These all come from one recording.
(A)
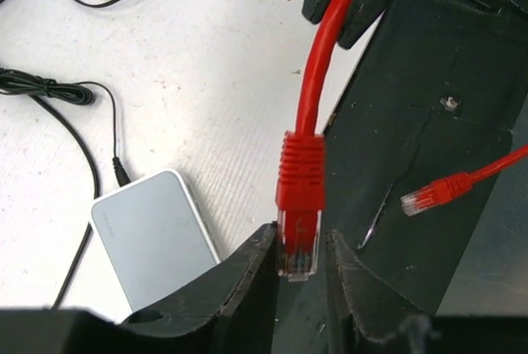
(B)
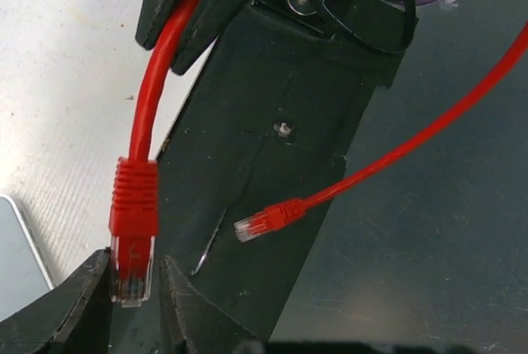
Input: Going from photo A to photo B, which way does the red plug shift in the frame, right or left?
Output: left
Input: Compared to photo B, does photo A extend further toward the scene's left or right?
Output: left
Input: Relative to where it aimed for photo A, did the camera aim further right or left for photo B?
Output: right
